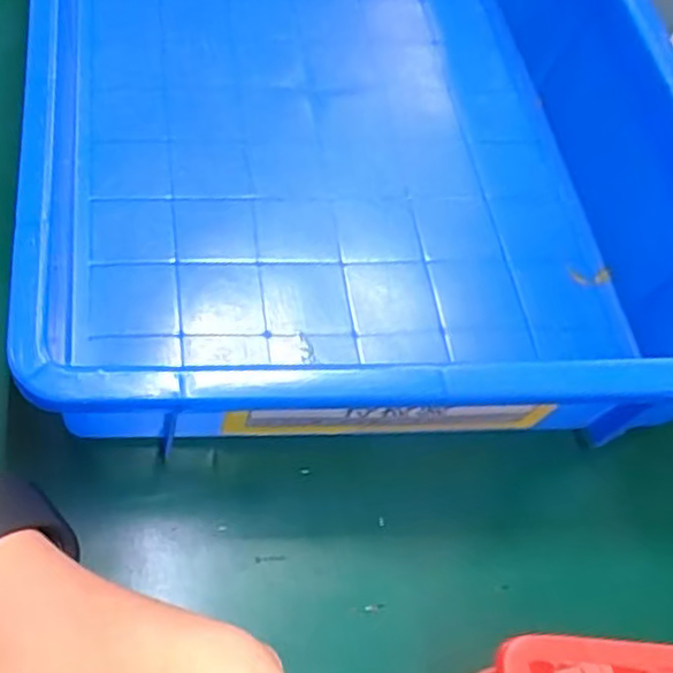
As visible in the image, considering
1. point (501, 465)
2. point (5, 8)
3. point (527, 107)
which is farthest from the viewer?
point (527, 107)

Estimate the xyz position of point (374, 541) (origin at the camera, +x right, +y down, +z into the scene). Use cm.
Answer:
(1.1, 8.1, 31.3)

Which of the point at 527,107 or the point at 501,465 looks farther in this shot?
the point at 527,107

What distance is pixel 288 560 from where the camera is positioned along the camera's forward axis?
304mm

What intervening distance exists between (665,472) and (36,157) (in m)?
0.291

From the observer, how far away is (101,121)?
0.375m

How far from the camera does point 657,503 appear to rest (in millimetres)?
353

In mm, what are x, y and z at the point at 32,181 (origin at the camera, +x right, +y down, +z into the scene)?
(-113, -58, 260)

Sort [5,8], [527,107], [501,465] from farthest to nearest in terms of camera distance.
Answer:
1. [527,107]
2. [5,8]
3. [501,465]

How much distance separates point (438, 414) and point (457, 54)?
0.813ft

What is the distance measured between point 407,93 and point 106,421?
25.9 centimetres

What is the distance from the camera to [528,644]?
24.8 centimetres

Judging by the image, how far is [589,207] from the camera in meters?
0.415

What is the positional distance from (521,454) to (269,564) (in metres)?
0.116

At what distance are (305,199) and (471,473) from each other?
0.150 meters

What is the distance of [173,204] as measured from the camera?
357mm

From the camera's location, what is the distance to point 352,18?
451mm

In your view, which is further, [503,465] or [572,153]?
[572,153]

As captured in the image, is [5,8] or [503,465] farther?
[5,8]

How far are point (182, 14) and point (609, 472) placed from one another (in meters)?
0.314

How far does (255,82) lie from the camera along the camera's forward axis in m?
0.411

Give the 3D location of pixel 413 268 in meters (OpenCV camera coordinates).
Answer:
(0.032, -0.033, 0.374)

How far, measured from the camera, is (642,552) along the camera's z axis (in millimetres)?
340
